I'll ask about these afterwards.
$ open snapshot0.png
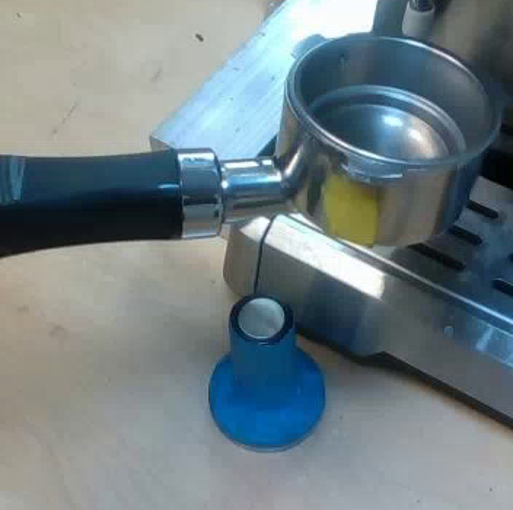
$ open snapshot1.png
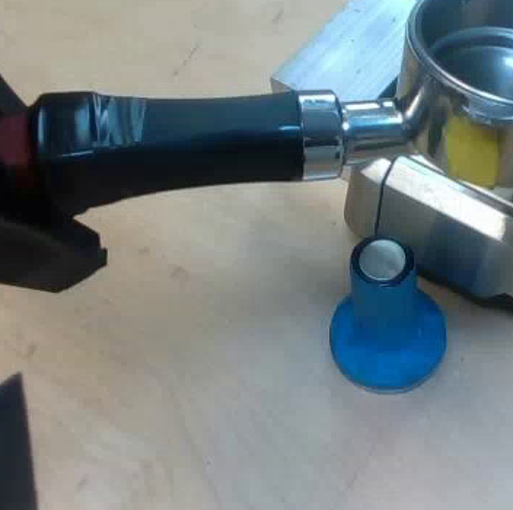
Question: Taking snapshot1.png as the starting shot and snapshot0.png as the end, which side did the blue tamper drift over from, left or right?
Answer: right

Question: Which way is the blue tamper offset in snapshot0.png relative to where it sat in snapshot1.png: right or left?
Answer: left

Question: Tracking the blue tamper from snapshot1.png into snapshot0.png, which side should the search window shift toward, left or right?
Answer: left

